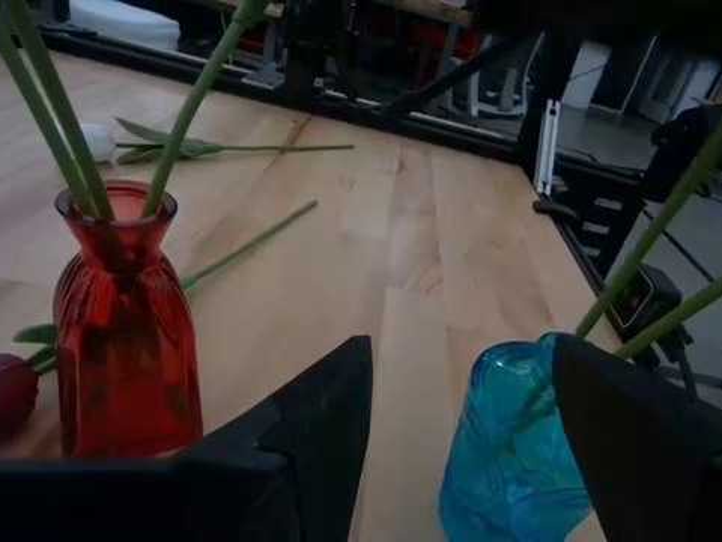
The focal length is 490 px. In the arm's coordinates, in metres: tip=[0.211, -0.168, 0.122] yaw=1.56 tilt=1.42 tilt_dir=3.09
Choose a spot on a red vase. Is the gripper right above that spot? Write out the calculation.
Red vase: pixel (118, 325)
Spot straight below the gripper: below the picture
Gap right in the picture ≈ -0.109 m
Gap up in the picture ≈ 0.063 m
Picture right, in the arm's axes = (cos(yaw), sin(yaw)) = (cos(1.56), sin(1.56)) = (0.011, 1.000)
Picture up, in the arm's axes = (-sin(yaw), cos(yaw)) = (-1.000, 0.011)
Move = gap right * picture right + gap up * picture up = -0.109 * (0.011, 1.000) + 0.063 * (-1.000, 0.011) = (-0.064, -0.108) m
New position = tip + move = (0.211, -0.168) + (-0.064, -0.108) = (0.147, -0.276) m
Distance to move = sqrt((-0.064)^2 + (-0.108)^2) = 0.126 m
Lined up (within 0.02 m)? 0.126 >= 0.02, so no
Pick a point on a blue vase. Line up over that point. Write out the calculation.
Blue vase: pixel (503, 450)
Spot straight below the gripper: below the picture
Gap right in the picture ≈ 0.040 m
Gap up in the picture ≈ 0.035 m
Picture right, in the arm's axes = (cos(yaw), sin(yaw)) = (cos(1.56), sin(1.56)) = (0.011, 1.000)
Picture up, in the arm's axes = (-sin(yaw), cos(yaw)) = (-1.000, 0.011)
Move = gap right * picture right + gap up * picture up = 0.040 * (0.011, 1.000) + 0.035 * (-1.000, 0.011) = (-0.035, 0.040) m
New position = tip + move = (0.211, -0.168) + (-0.035, 0.040) = (0.176, -0.128) m
Distance to move = sqrt((-0.035)^2 + 0.040^2) = 0.053 m
Lined up to begin with (within 0.02 m)? 0.053 >= 0.02, so no
